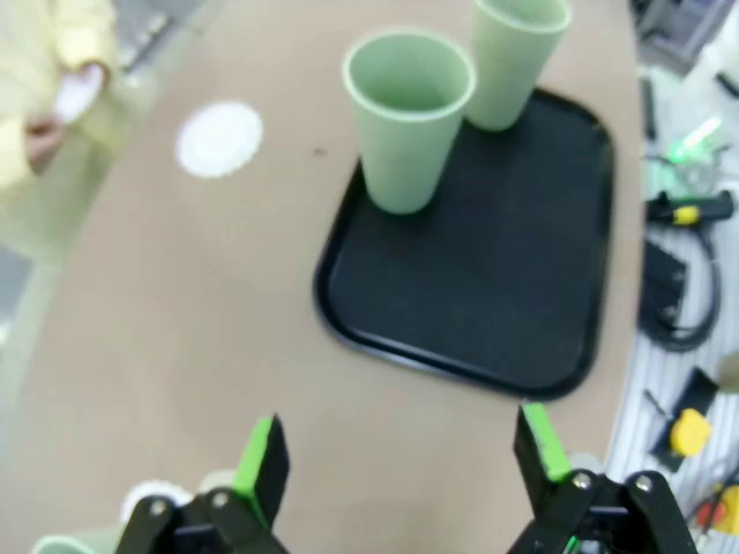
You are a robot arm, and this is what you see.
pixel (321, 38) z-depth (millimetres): 472
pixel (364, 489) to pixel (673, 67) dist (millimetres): 2604
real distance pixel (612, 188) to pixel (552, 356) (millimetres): 194
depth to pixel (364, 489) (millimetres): 330
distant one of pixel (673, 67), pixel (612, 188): pixel (673, 67)
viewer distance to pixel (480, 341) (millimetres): 361
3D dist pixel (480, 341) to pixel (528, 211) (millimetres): 140
